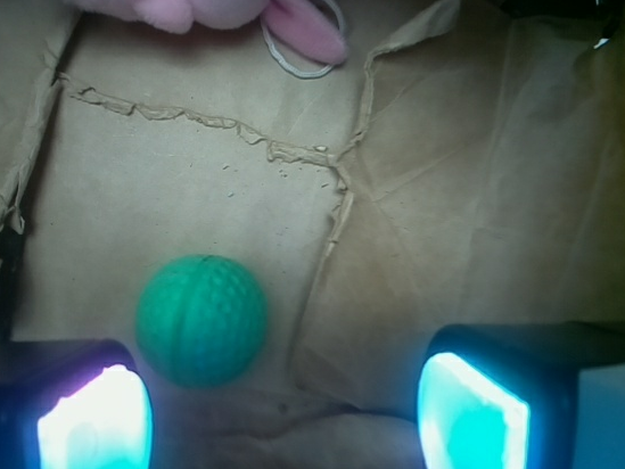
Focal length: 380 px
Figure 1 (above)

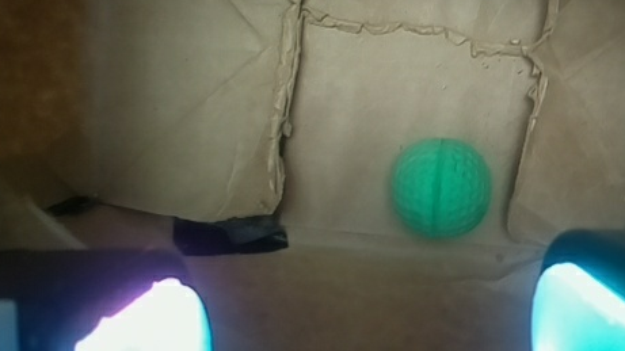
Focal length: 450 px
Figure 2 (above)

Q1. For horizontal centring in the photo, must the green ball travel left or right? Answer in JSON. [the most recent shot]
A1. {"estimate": "left"}

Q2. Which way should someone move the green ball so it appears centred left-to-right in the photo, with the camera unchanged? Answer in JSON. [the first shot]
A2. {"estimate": "right"}

